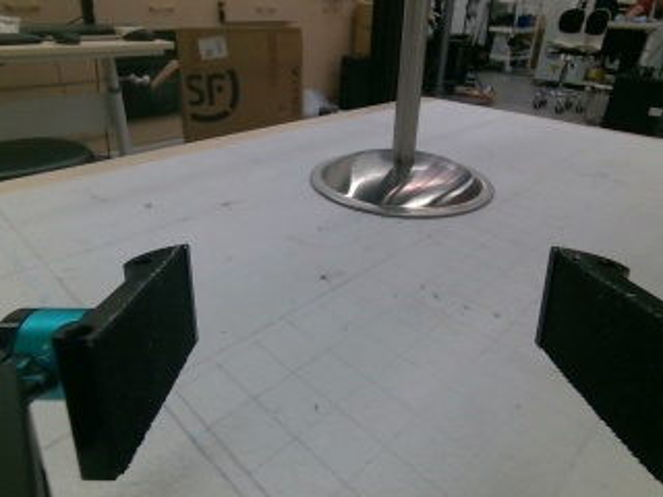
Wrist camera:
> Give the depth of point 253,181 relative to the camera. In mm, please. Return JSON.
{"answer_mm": 388}
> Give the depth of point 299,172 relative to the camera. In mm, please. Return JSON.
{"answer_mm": 417}
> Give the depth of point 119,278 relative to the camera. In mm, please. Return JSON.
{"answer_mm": 243}
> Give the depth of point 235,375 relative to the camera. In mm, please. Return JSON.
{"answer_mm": 182}
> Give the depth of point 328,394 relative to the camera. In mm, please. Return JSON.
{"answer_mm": 175}
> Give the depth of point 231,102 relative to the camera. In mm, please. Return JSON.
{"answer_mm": 1521}
